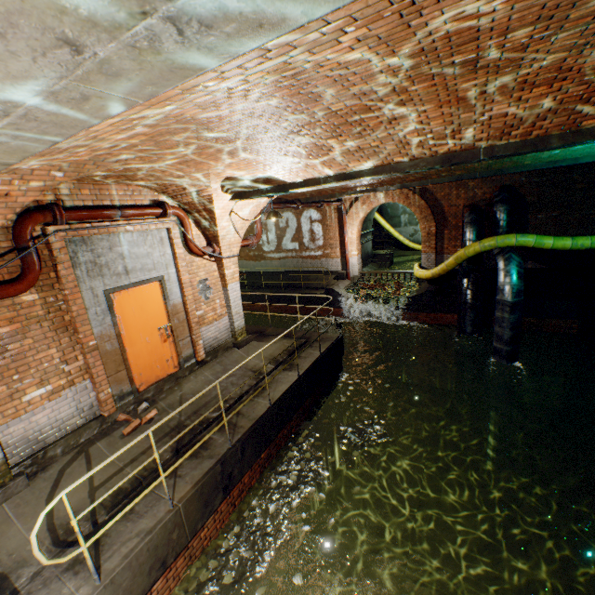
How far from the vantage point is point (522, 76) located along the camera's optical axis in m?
2.65

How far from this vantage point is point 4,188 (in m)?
3.31

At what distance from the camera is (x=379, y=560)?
775 cm

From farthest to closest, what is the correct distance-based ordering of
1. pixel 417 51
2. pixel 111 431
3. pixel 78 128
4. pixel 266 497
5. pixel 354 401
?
pixel 354 401 > pixel 266 497 > pixel 111 431 > pixel 417 51 > pixel 78 128

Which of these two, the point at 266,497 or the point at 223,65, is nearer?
the point at 223,65

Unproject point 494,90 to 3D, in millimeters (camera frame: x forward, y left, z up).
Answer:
(2877, -1901, 2000)

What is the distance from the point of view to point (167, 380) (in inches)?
259

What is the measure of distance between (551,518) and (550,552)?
1.11 m

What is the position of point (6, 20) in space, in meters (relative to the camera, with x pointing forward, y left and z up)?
(0.70, 0.68, 0.65)

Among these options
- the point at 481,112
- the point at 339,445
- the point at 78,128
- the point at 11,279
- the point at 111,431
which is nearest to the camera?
the point at 78,128

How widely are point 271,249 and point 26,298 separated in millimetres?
14428

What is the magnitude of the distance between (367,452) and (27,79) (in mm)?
12122

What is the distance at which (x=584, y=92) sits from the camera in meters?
2.96

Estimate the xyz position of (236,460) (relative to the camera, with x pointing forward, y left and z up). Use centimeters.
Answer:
(530, 109, -291)

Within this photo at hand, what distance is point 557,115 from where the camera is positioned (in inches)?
134

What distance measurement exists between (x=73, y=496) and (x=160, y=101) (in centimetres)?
547

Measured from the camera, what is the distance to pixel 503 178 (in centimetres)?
1196

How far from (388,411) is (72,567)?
1194 centimetres

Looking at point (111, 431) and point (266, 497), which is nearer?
point (111, 431)

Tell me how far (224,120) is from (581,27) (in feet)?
8.98

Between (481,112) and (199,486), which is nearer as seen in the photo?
(481,112)

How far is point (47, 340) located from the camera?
15.6ft

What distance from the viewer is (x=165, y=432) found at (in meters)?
5.61
